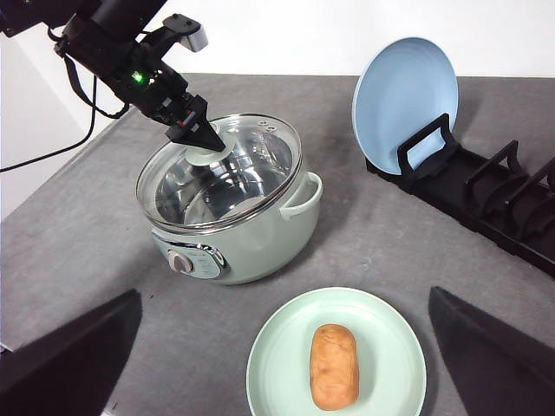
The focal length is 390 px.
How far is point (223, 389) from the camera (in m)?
0.481
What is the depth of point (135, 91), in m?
0.440
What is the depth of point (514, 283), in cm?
47.7
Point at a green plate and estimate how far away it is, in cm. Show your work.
Pixel: (279, 366)
Opposite edges: (251, 351), (421, 351)
Apparent span = 421 − 251 = 170 px
True span ≈ 19.6 cm
Distance = focal length × true span ÷ apparent span = 390 × 19.6 ÷ 170 = 45.0 cm
